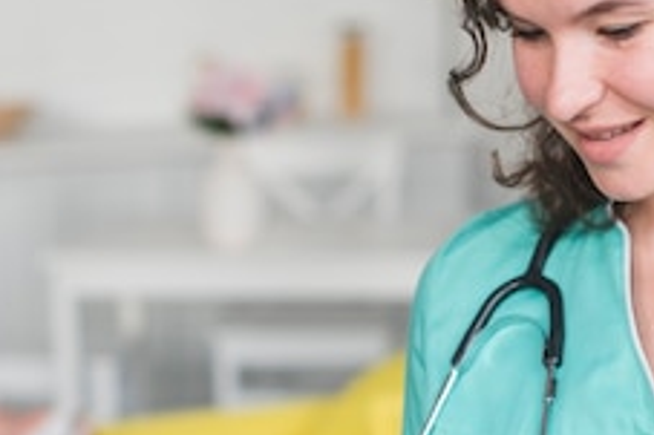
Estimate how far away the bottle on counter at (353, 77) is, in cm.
631.6
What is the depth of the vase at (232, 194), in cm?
469.5
